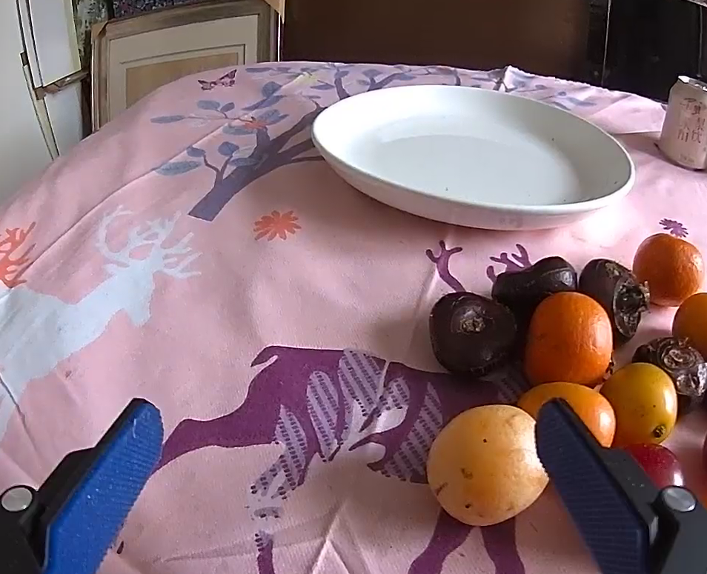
Seen from the camera, point [290, 486] lies at a depth of 16cm.
Seen from the camera, the pink tablecloth at [221, 324] lies at a depth of 23cm.
Seen from the camera, point [53, 487] lies at a depth of 7cm.
Seen from the camera, point [350, 559] lies at a depth of 14cm.
Seen from the camera, point [528, 376] lies at a depth of 18cm.
Seen from the camera, point [15, 440] lies at a depth of 17cm.
From the lens, point [382, 305] is about 24cm away.
Between point [528, 376] and the pink tablecloth at [221, 324], the distance is 15cm.
